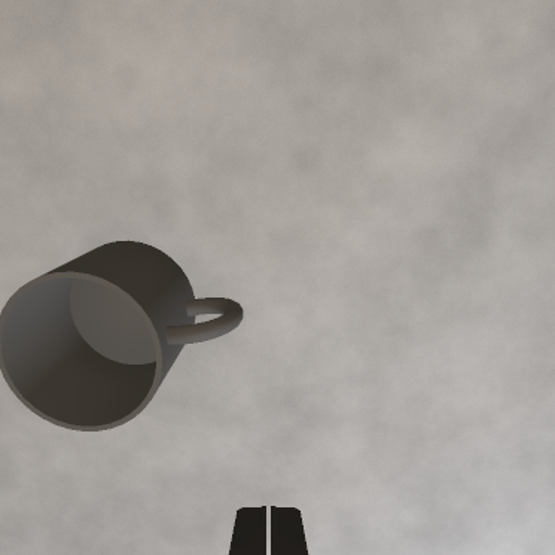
[INFO] gripper approach distance the mug (cm): 24.7
[INFO] the mug L-R distance from jaws (cm; positive means left): 11.1
[INFO] the spot at pixel (444, 122) lateral side relative to the gripper: right
[INFO] the spot at pixel (444, 122) along-axis distance ahead of gripper (cm): 27.7
